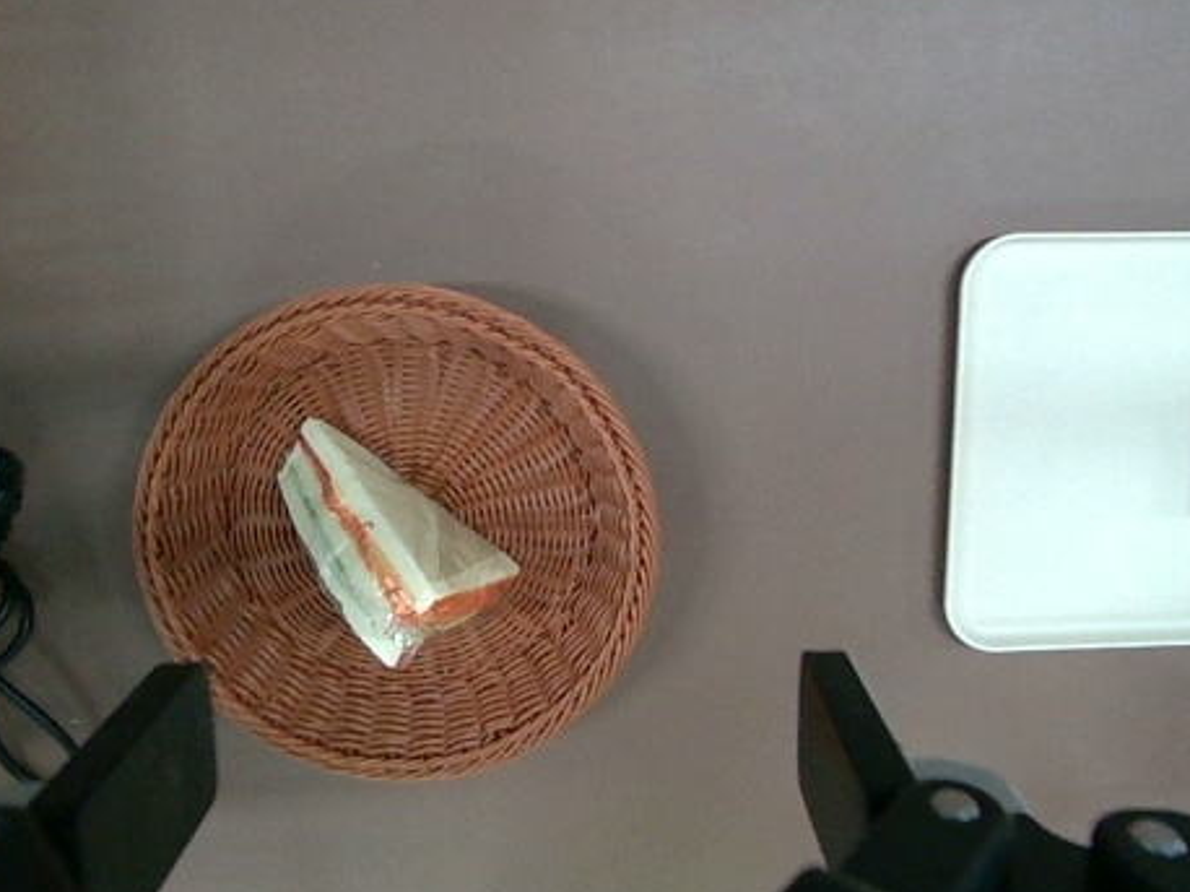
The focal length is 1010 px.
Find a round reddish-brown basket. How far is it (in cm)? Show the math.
Pixel: (557, 453)
Opposite edges: (224, 338), (571, 722)
Apparent size = √((571 − 224)² + (722 − 338)²) = 518 px
True size ≈ 29.3 cm
Distance from the camera = focal length × true size / apparent size = 1010 × 29.3 / 518 = 57.1 cm
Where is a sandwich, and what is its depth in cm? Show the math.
Pixel: (396, 544)
Opposite edges: (333, 600), (415, 490)
Apparent size = √((415 − 333)² + (600 − 490)²) = 137 px
True size ≈ 7.3 cm
Distance from the camera = focal length × true size / apparent size = 1010 × 7.3 / 137 = 53.8 cm
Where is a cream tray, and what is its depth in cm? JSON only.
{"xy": [1097, 482], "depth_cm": 62.9}
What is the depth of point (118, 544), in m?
0.614
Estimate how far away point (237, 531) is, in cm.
60.2
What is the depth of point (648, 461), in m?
0.618
